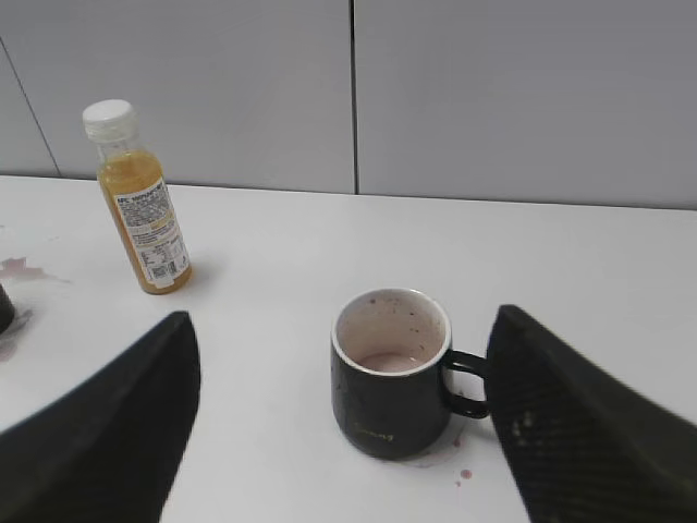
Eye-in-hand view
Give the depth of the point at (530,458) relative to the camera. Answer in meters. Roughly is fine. about 0.10 meters
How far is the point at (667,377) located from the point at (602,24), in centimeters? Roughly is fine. about 30 centimeters
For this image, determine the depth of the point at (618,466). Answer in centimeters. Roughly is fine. about 7 centimeters
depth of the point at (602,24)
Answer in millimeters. about 471 millimeters
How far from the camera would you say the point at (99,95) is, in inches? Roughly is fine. about 24 inches
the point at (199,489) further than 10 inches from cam yes
